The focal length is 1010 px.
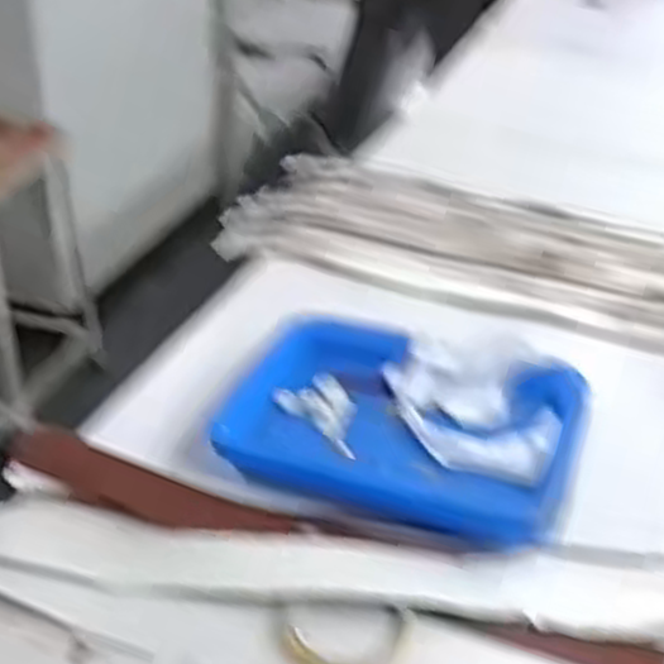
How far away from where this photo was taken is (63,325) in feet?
6.599

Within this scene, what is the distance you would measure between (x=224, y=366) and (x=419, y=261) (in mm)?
299

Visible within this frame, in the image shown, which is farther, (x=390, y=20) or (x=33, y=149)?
(x=390, y=20)

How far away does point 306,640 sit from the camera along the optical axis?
0.661 m

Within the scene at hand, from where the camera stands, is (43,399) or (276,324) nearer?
(276,324)

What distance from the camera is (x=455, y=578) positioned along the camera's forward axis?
70.9 centimetres

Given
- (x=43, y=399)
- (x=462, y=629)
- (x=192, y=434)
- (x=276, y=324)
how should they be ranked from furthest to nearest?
(x=43, y=399), (x=276, y=324), (x=192, y=434), (x=462, y=629)

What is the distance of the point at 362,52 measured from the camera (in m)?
2.661

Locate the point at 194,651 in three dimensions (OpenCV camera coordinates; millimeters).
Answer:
(-87, 202, 640)

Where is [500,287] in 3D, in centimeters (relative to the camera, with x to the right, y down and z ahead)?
(17.3, -4.6, 104.3)

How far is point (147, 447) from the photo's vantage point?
79.4 centimetres

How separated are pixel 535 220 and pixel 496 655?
65.8 centimetres

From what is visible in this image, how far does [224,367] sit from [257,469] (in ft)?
0.374

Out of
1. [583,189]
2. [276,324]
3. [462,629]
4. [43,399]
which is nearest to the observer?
[462,629]

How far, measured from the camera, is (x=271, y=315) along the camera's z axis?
935 mm

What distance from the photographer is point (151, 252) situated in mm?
2352

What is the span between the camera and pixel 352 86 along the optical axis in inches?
106.26

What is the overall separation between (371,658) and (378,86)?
2.181 m

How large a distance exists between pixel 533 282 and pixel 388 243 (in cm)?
16.9

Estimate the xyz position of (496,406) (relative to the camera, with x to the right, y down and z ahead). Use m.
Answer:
(0.139, 0.063, 0.857)

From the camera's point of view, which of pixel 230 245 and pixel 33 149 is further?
pixel 33 149

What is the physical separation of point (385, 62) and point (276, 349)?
1887mm

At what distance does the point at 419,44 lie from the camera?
254.8cm
